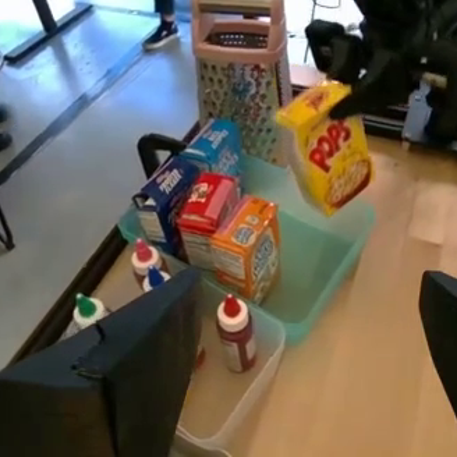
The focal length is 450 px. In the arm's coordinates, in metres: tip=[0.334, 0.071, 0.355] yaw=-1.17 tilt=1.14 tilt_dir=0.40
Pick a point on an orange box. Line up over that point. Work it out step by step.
Orange box: at (247, 245)
Spot straight below the gripper: below the image
Gap right in the image ~ -0.031 m
Gap up in the image ~ 0.215 m
Image right, in the arm's axes = (cos(yaw), sin(yaw)) = (cos(-1.17), sin(-1.17)) = (0.390, -0.921)
Image up, in the arm's axes = (-sin(yaw), cos(yaw)) = (0.921, 0.390)
Move = gap right * image right + gap up * image up = -0.031 * (0.390, -0.921) + 0.215 * (0.921, 0.390) = (0.186, 0.112) m
Target = tip + move = (0.334, 0.071) + (0.186, 0.112) = (0.520, 0.183) m
Length of the move = sqrt(0.186**2 + 0.112**2) = 0.217 m
Lined up before moving (within 0.02 m)? 0.217 >= 0.02, so no
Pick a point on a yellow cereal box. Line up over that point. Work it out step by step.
Yellow cereal box: at (328, 165)
Spot straight below the gripper: below the image
Gap right in the image ~ 0.048 m
Gap up in the image ~ 0.284 m
Image right, in the arm's axes = (cos(yaw), sin(yaw)) = (cos(-1.17), sin(-1.17)) = (0.390, -0.921)
Image up, in the arm's axes = (-sin(yaw), cos(yaw)) = (0.921, 0.390)
Move = gap right * image right + gap up * image up = 0.048 * (0.390, -0.921) + 0.284 * (0.921, 0.390) = (0.280, 0.067) m
Target = tip + move = (0.334, 0.071) + (0.280, 0.067) = (0.614, 0.138) m
Length of the move = sqrt(0.280**2 + 0.067**2) = 0.288 m
Lined up before moving (within 0.02 m)? 0.288 >= 0.02, so no
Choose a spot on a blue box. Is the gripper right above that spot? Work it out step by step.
Blue box: at (184, 177)
Spot straight below the gripper: below the image
Gap right in the image ~ -0.102 m
Gap up in the image ~ 0.313 m
Image right, in the arm's axes = (cos(yaw), sin(yaw)) = (cos(-1.17), sin(-1.17)) = (0.390, -0.921)
Image up, in the arm's axes = (-sin(yaw), cos(yaw)) = (0.921, 0.390)
Move = gap right * image right + gap up * image up = -0.102 * (0.390, -0.921) + 0.313 * (0.921, 0.390) = (0.248, 0.216) m
Target = tip + move = (0.334, 0.071) + (0.248, 0.216) = (0.582, 0.287) m
Length of the move = sqrt(0.248**2 + 0.216**2) = 0.329 m
Lined up (within 0.02 m)? 0.329 >= 0.02, so no
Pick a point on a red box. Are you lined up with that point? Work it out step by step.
Red box: at (206, 206)
Spot straight below the gripper: below the image
Gap right in the image ~ -0.073 m
Gap up in the image ~ 0.263 m
Image right, in the arm's axes = (cos(yaw), sin(yaw)) = (cos(-1.17), sin(-1.17)) = (0.390, -0.921)
Image up, in the arm's axes = (-sin(yaw), cos(yaw)) = (0.921, 0.390)
Move = gap right * image right + gap up * image up = -0.073 * (0.390, -0.921) + 0.263 * (0.921, 0.390) = (0.214, 0.170) m
Target = tip + move = (0.334, 0.071) + (0.214, 0.170) = (0.548, 0.241) m
Length of the move = sqrt(0.214**2 + 0.170**2) = 0.273 m
Lined up (within 0.02 m)? 0.273 >= 0.02, so no
